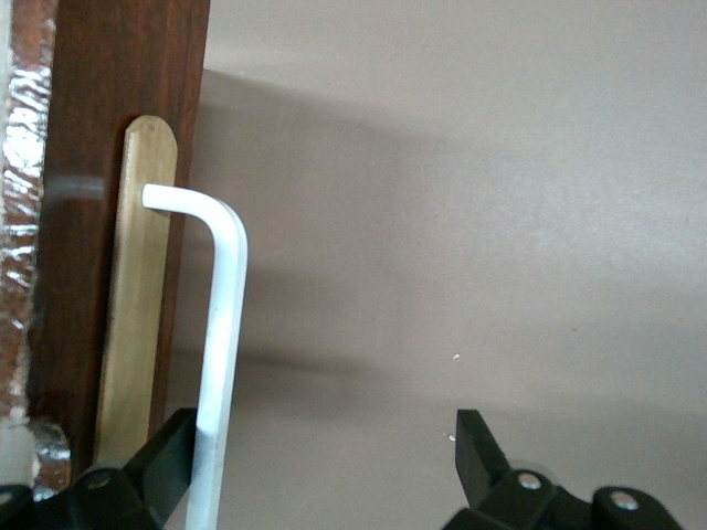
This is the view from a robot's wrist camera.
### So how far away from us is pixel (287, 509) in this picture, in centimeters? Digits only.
29.3

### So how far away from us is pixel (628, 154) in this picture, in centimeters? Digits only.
26.7

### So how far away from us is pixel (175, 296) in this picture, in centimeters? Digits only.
16.9

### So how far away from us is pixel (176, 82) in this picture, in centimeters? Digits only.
15.5

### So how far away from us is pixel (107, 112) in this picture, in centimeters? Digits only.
12.1

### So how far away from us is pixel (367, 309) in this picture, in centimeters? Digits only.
28.2

